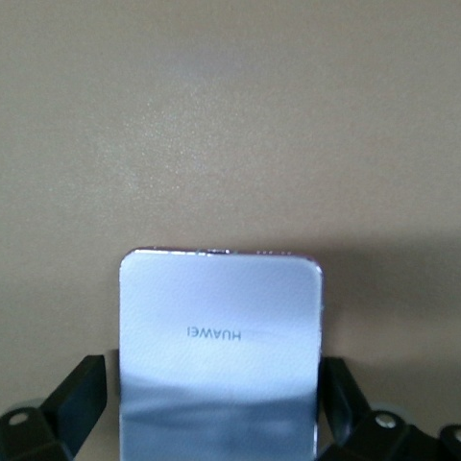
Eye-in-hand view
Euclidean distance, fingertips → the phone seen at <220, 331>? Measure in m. Measured from the fingertips, the phone seen at <220, 331> is 0.038 meters away.
